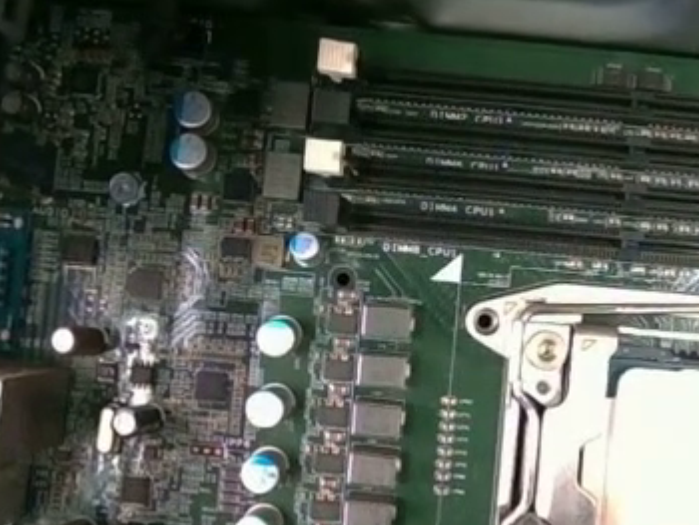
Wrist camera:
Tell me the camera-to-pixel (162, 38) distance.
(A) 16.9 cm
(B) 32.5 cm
(A) 16.9 cm
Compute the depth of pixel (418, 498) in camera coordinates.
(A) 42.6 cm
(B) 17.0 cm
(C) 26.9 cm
(B) 17.0 cm
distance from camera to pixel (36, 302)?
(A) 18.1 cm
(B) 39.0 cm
(A) 18.1 cm
